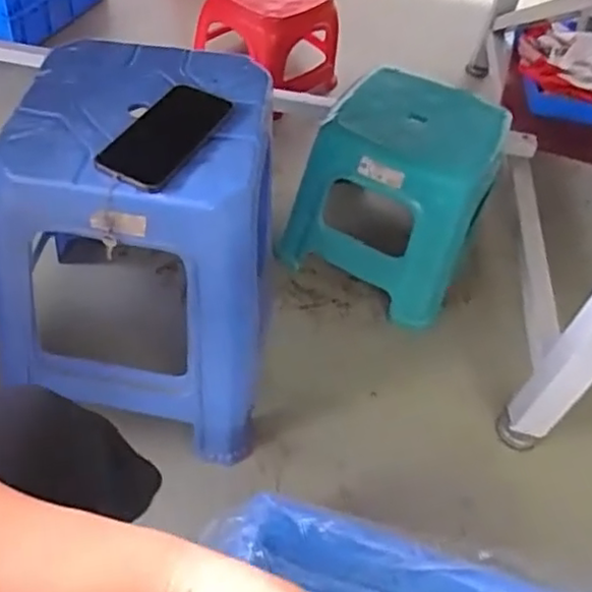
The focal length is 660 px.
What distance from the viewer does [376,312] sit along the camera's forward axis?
1.114 m

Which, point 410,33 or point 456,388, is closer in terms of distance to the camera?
point 456,388

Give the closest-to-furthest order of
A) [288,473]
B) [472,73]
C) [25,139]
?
1. [25,139]
2. [288,473]
3. [472,73]

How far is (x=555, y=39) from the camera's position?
4.110 feet

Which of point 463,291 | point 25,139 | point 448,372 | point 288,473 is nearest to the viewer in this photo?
point 25,139

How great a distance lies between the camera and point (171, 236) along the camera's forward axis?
0.640m

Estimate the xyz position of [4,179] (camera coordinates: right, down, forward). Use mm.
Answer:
(-287, -114, 600)

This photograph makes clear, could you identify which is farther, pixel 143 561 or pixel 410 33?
pixel 410 33

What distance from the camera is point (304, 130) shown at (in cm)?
143.3

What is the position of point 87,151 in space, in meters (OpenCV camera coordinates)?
(-0.212, -0.148, 0.631)

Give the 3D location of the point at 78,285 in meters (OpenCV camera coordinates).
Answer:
(-0.372, -0.019, 1.081)

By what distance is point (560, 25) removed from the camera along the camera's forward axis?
1.324 m

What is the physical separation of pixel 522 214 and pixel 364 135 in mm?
342

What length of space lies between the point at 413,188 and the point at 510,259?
27.6cm

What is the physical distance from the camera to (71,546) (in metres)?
0.327

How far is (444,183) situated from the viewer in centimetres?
94.6

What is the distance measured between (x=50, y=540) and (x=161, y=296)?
2.569 feet

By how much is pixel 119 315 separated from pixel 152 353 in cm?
8.5

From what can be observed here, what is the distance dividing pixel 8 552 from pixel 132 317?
0.784 m

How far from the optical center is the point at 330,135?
0.971m

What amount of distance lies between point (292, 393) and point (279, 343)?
0.327 feet

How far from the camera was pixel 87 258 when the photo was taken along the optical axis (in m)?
1.088

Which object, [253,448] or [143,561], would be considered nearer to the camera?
[143,561]
